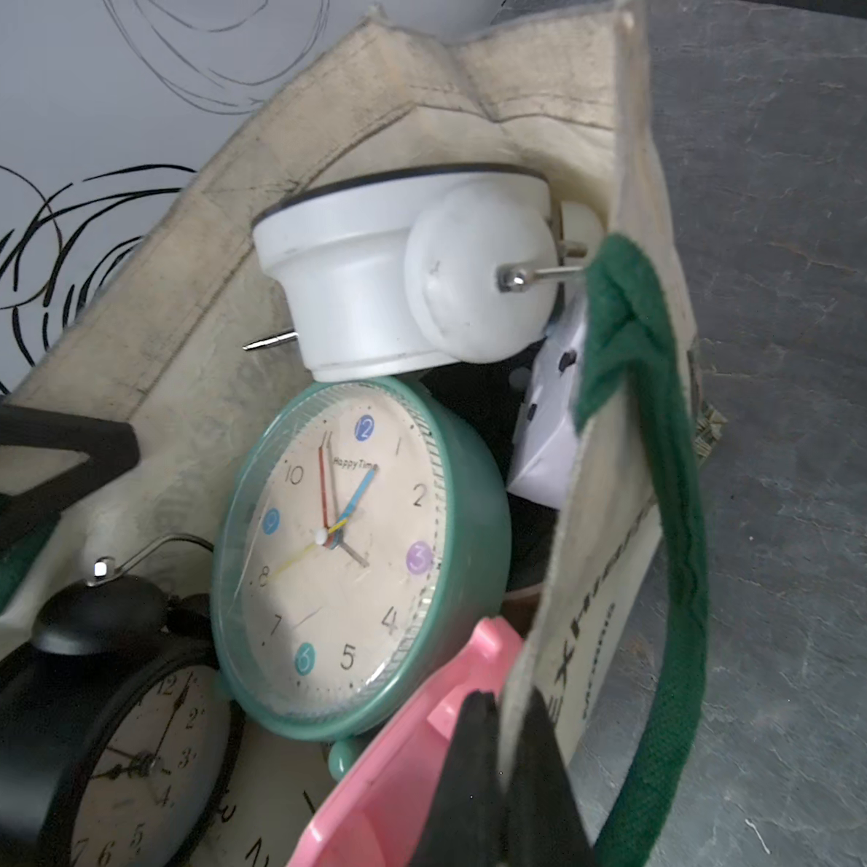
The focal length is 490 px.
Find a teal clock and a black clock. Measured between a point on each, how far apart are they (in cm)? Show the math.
Teal clock: at (361, 566), depth: about 17.6 cm
Black clock: at (84, 754), depth: about 14.9 cm
Gap in the image plane: about 9.1 cm
Depth gap = 17.6 - 14.9 = 2.7 cm
Distance = sqrt(gap in the image plane^2 + depth gap^2) = sqrt(9.1^2 + 2.7^2) = 9.5 cm
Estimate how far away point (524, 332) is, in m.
0.14
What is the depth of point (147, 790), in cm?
16.9
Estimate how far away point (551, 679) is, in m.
0.10
